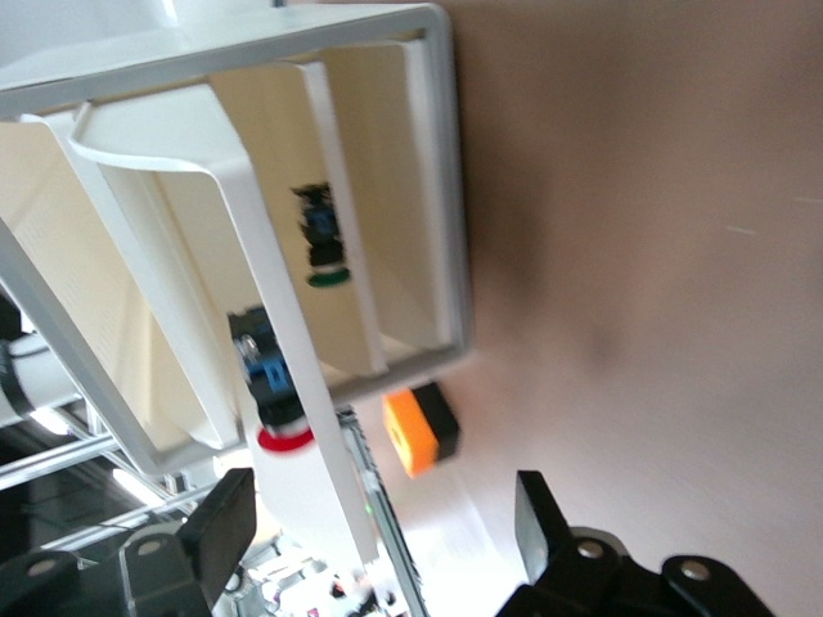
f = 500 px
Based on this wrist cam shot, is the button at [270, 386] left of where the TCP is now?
Yes.

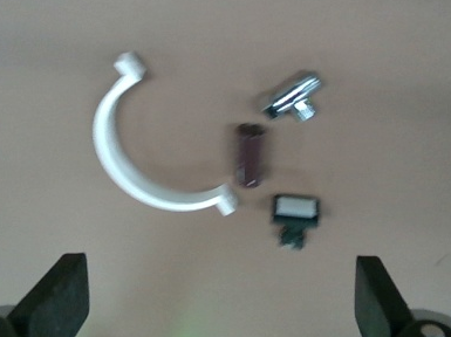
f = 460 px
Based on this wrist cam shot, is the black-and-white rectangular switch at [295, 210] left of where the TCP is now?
No.

